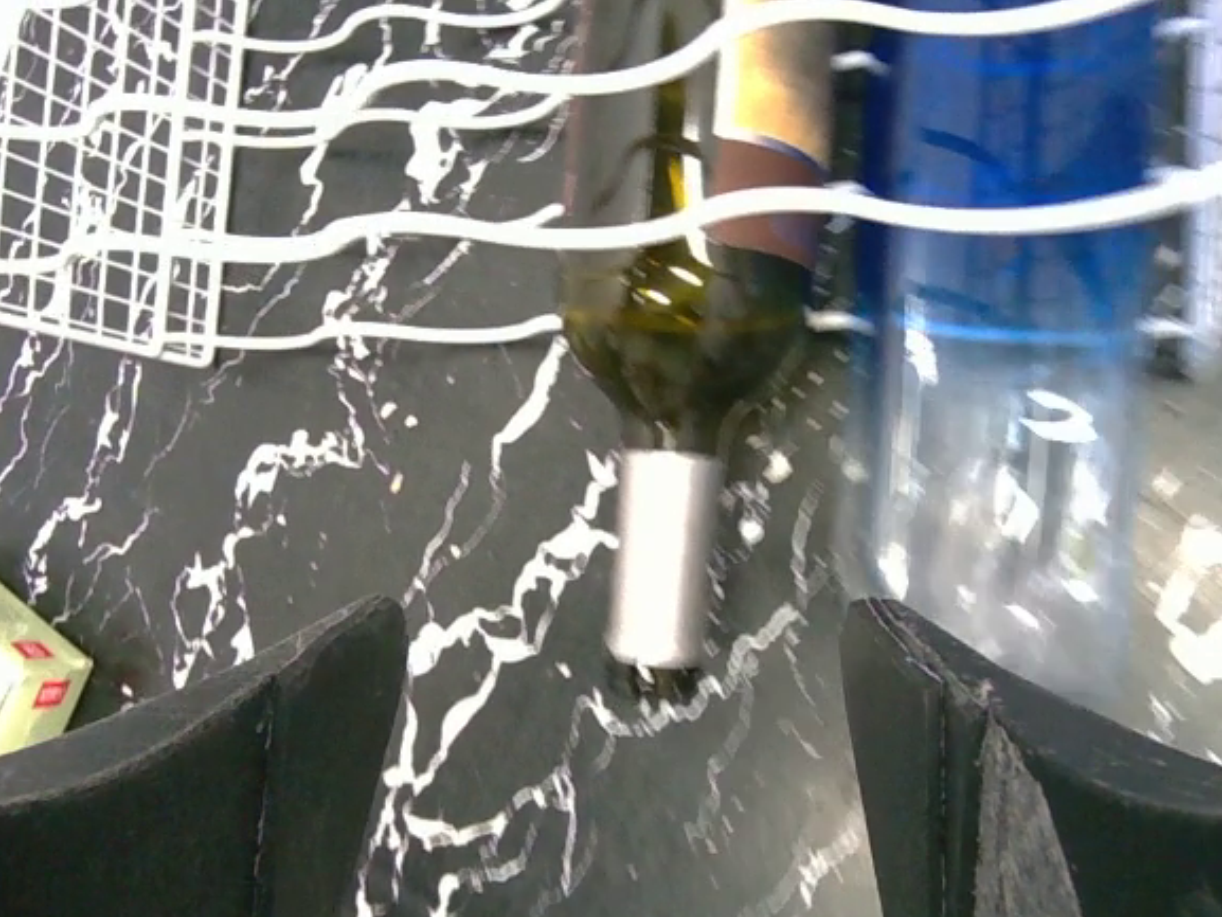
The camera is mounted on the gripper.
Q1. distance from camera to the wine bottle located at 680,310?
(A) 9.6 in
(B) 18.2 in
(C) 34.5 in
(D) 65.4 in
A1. A

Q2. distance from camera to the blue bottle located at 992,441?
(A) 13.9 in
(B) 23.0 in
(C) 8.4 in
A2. C

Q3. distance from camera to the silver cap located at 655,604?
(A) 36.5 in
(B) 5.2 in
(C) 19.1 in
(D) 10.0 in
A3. D

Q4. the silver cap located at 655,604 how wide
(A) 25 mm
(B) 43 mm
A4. A

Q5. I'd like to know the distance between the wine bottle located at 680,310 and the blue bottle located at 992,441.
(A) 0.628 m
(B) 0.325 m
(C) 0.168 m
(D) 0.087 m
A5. D

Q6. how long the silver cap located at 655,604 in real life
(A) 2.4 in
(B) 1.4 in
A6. A

